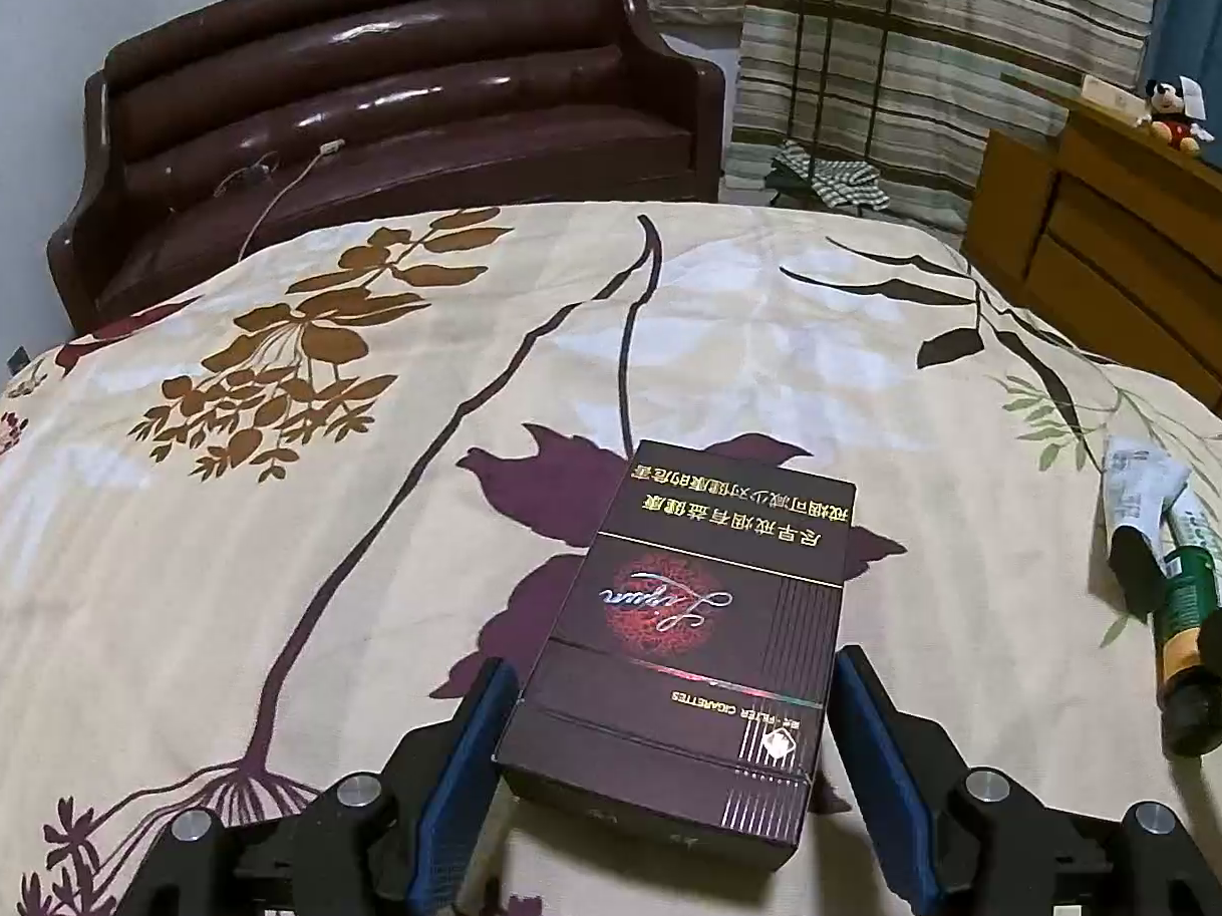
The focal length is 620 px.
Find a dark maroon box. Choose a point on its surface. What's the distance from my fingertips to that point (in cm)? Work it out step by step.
Where the fingertips would meet: pixel (670, 675), depth ≈ 13.1 cm
Dark maroon box: pixel (670, 710), depth ≈ 10.4 cm
Forward = object depth − fingertip depth = 10.4 − 13.1 = -2.7 cm
Right of the fingertips ≈ 0.0 cm
Down from the fingertips ≈ 0.0 cm
Total distance = √(forward² + right² + down²) = √((-2.7)² + 0.0² + 0.0²) = 2.7 cm
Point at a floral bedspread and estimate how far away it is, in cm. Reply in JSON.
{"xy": [236, 543], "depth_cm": 16.0}
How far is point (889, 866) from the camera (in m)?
0.076
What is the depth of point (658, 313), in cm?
25.2
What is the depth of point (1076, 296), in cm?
125.5
